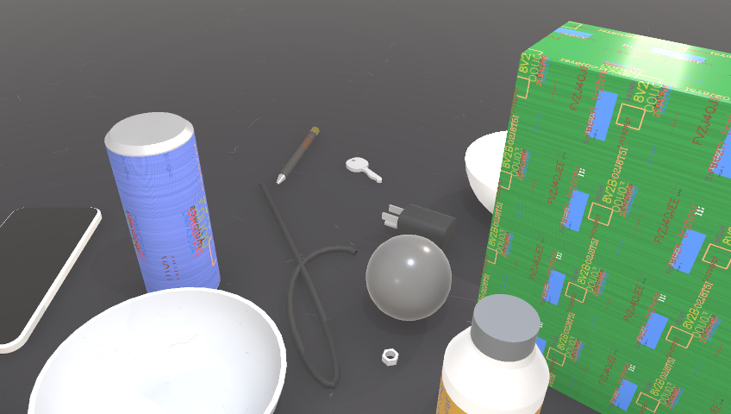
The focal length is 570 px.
Q: Tell me how far it is between the nut at pixel (390, 354) and the pen at pixel (297, 155). [cm]
A: 26.3 cm
Q: For the log: distance between the charger at pixel (422, 224) and pixel (53, 213) in cm?
A: 31.7 cm
Q: For the ball at pixel (409, 277) and the charger at pixel (422, 224), which is farther from the camera?
A: The charger
Q: Could you figure out which of the pen at pixel (297, 155) and the nut at pixel (390, 354) is farther away?
A: The pen
Q: Could you check which is nearer to the camera, pixel (534, 275) or pixel (690, 271)?
A: Pixel (690, 271)
Q: farther from camera: pixel (707, 304) or pixel (478, 253)?
A: Pixel (478, 253)
